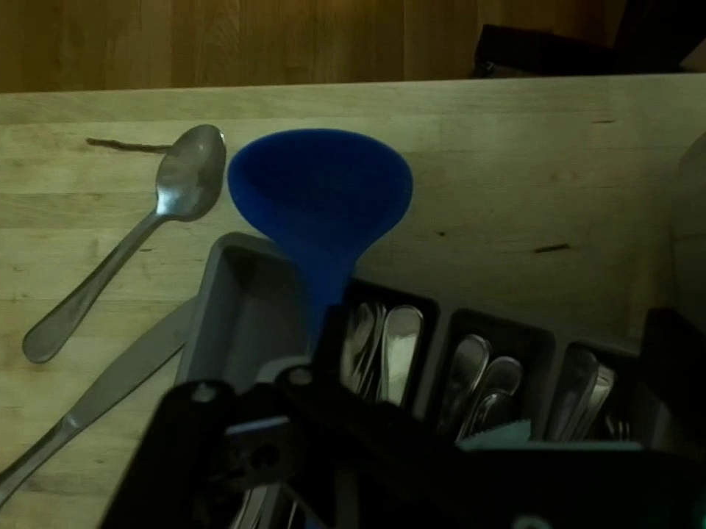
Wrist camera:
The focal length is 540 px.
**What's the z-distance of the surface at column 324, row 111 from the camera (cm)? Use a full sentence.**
The surface at column 324, row 111 has a depth from the camera of 34.2 centimeters.

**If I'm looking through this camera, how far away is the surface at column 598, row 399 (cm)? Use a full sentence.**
The depth of the surface at column 598, row 399 is 29.2 centimeters.

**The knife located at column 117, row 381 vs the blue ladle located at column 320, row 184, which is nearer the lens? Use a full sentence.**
Comparing the knife located at column 117, row 381 and the blue ladle located at column 320, row 184, the smaller distance from the camera belongs to the blue ladle.

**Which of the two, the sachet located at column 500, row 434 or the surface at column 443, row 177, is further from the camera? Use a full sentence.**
Looking at the sachet located at column 500, row 434 and the surface at column 443, row 177, the one further back is the surface at column 443, row 177.

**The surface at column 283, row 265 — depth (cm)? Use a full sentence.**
The surface at column 283, row 265 has a depth from the camera of 33.6 centimeters.

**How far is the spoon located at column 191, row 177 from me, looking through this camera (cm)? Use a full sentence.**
The spoon located at column 191, row 177 has a depth from the camera of 33.3 centimeters.

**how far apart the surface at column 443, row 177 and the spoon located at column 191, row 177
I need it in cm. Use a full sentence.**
A straight line from the surface at column 443, row 177 to the spoon located at column 191, row 177 would be 15.2 centimeters long.

